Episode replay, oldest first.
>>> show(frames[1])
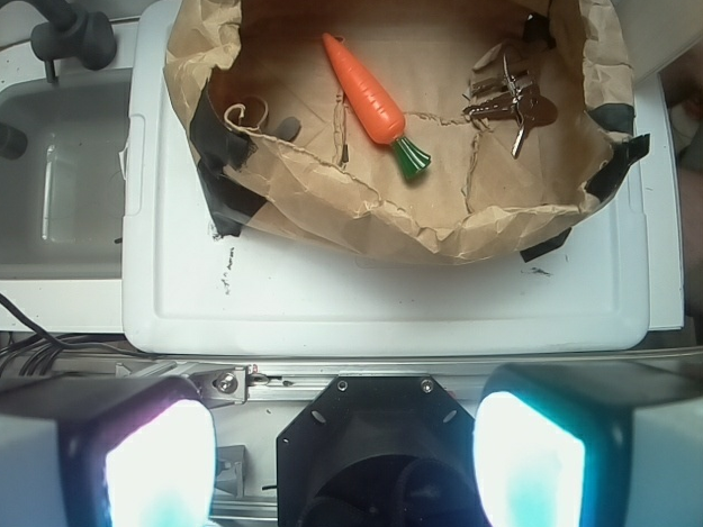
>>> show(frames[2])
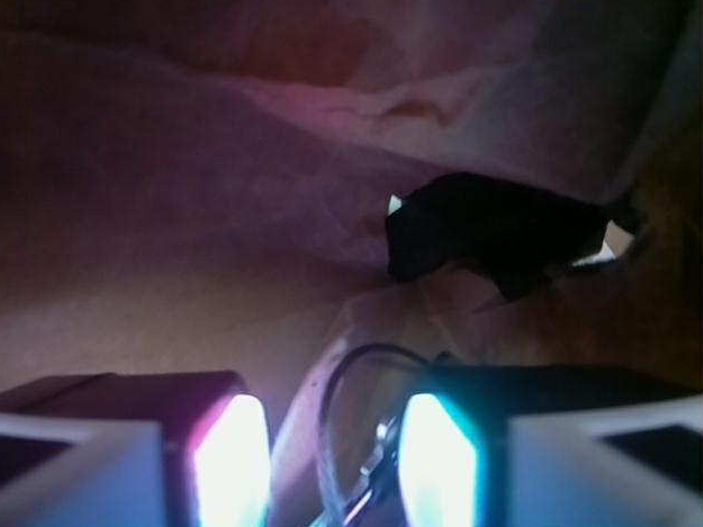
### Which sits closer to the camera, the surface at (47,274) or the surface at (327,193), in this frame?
the surface at (47,274)

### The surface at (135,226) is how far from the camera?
6.8 cm

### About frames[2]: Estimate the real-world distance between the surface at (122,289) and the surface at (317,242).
4.2 cm

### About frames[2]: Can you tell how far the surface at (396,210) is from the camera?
8.8 cm

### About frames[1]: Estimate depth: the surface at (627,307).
29.0 cm

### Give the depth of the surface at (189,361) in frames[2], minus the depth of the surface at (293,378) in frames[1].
-21.0 cm

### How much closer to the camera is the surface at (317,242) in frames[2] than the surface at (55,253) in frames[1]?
22.7 cm

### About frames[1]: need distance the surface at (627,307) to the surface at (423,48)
26.2 cm

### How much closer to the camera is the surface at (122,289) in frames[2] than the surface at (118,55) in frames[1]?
23.3 cm

